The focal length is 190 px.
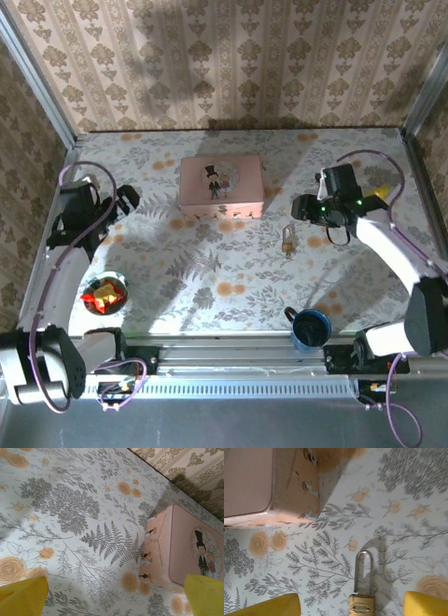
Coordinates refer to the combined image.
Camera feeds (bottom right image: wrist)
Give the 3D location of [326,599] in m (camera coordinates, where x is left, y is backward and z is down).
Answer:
(0.012, -0.244, 0.088)

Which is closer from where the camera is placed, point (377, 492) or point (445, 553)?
point (445, 553)

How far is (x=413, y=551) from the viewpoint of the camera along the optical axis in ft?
0.663

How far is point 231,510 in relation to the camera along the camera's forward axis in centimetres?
20.9

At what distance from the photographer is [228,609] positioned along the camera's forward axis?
0.323 m

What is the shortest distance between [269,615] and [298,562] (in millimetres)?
200

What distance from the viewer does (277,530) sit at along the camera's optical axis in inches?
11.45

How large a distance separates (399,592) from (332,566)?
0.090m

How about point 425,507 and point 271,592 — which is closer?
point 425,507

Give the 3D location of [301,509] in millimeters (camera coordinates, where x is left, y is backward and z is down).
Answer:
(40, -225, -27)

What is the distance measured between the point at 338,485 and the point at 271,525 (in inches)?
4.55

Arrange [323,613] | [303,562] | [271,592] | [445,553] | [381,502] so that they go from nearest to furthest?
1. [445,553]
2. [381,502]
3. [323,613]
4. [303,562]
5. [271,592]

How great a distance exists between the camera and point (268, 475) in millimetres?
188

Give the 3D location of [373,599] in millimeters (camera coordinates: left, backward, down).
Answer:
(-43, -208, 77)

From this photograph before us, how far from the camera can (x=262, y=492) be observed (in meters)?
0.190

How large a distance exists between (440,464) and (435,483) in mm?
23

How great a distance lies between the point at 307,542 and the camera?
0.869 feet

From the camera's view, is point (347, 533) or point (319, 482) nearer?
point (347, 533)

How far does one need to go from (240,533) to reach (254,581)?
8.5 centimetres

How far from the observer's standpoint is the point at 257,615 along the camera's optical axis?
0.073m

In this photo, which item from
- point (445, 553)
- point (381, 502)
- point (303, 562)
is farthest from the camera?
point (303, 562)

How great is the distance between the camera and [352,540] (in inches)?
9.28

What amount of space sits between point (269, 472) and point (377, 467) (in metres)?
0.127
